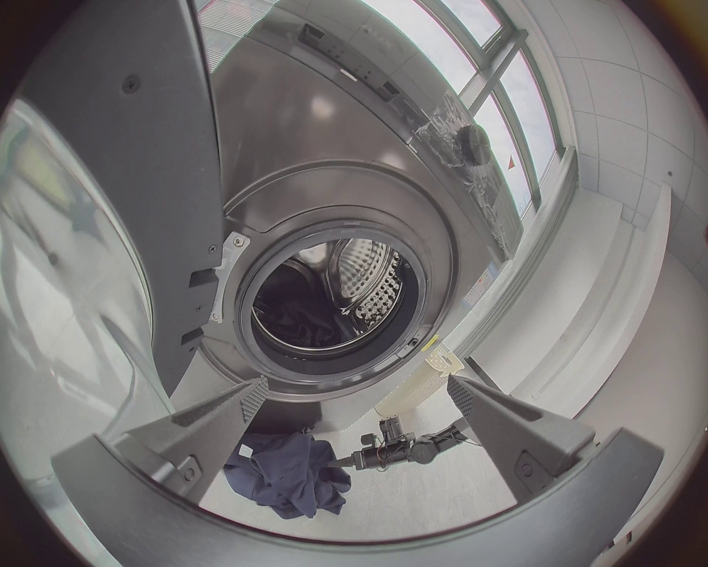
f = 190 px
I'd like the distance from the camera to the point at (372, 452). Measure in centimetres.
32.3 cm or so.

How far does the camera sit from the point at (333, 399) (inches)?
Depth: 16.6 in.

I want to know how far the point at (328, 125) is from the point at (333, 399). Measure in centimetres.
My estimate is 51.3 cm.

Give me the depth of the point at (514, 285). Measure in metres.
1.607 m, roughly.

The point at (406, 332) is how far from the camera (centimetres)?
The camera is 37.4 cm from the point at (406, 332).

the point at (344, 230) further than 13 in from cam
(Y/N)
N

